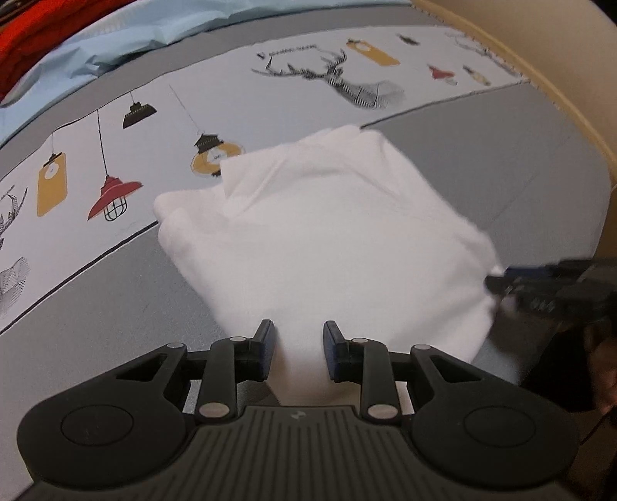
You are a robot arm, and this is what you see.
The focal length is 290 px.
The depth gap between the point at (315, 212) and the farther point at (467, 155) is 11.8 centimeters.
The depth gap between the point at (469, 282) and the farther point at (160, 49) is 24.5 centimeters.
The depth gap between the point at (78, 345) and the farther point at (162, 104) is 14.8 centimeters.
